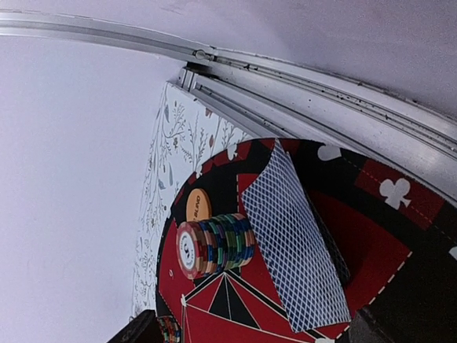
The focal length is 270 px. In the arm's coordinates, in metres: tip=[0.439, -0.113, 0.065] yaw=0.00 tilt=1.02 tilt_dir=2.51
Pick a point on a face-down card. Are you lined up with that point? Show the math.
Face-down card: pixel (294, 240)
Where the gripper would land, going straight down: (327, 297)
Error right in the image ≈ -0.016 m
Error up in the image ≈ 0.029 m
Image right, in the arm's axes = (cos(yaw), sin(yaw)) = (cos(0.00), sin(0.00)) = (1.000, 0.000)
Image up, in the arm's axes = (-sin(yaw), cos(yaw)) = (0.000, 1.000)
Move = error right × image right + error up × image up = -0.016 × (1.000, 0.000) + 0.029 × (0.000, 1.000) = (-0.016, 0.029) m
Target = tip + move = (0.439, -0.113) + (-0.016, 0.029) = (0.423, -0.084) m
Distance to move = √((-0.016)² + 0.029²) = 0.033 m
Lined up (within 0.02 m)? 0.033 ≥ 0.02, so no
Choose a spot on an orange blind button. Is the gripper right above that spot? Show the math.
Orange blind button: pixel (199, 204)
Where the gripper would land, going straight down: (327, 297)
Error right in the image ≈ -0.145 m
Error up in the image ≈ 0.050 m
Image right, in the arm's axes = (cos(yaw), sin(yaw)) = (cos(0.00), sin(0.00)) = (1.000, 0.000)
Image up, in the arm's axes = (-sin(yaw), cos(yaw)) = (0.000, 1.000)
Move = error right × image right + error up × image up = -0.145 × (1.000, 0.000) + 0.050 × (0.000, 1.000) = (-0.145, 0.050) m
Target = tip + move = (0.439, -0.113) + (-0.145, 0.050) = (0.294, -0.063) m
Distance to move = √((-0.145)² + 0.050²) = 0.153 m
Lined up (within 0.02 m)? 0.153 ≥ 0.02, so no
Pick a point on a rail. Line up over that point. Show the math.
Rail: pixel (330, 87)
Where the gripper would land, going straight down: (327, 297)
Error right in the image ≈ -0.034 m
Error up in the image ≈ 0.138 m
Image right, in the arm's axes = (cos(yaw), sin(yaw)) = (cos(0.00), sin(0.00)) = (1.000, 0.000)
Image up, in the arm's axes = (-sin(yaw), cos(yaw)) = (0.000, 1.000)
Move = error right × image right + error up × image up = -0.034 × (1.000, 0.000) + 0.138 × (0.000, 1.000) = (-0.034, 0.138) m
Target = tip + move = (0.439, -0.113) + (-0.034, 0.138) = (0.405, 0.025) m
Distance to move = √((-0.034)² + 0.138²) = 0.142 m
Lined up before moving (within 0.02 m)? 0.142 ≥ 0.02, so no
